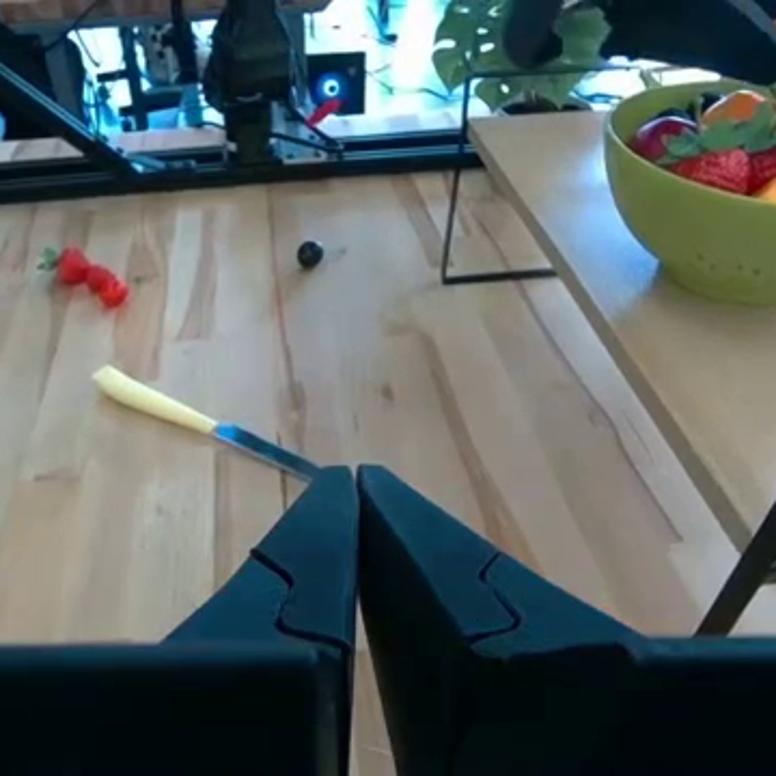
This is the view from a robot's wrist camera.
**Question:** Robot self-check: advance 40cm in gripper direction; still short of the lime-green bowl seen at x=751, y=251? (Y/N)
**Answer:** N.

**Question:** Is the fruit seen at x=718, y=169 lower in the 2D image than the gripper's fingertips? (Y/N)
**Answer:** N.

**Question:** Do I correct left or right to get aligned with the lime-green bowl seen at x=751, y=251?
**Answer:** Right.

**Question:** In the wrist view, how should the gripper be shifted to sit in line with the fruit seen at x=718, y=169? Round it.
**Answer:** 17cm to the right, 4cm up.

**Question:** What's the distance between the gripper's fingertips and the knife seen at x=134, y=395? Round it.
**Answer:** Approx. 42cm.

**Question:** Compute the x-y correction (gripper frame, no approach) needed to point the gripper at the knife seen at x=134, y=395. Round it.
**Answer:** 13cm to the left, 13cm down.

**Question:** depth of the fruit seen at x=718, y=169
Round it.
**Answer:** Approx. 30cm.

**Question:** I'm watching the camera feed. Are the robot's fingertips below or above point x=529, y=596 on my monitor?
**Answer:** Above.

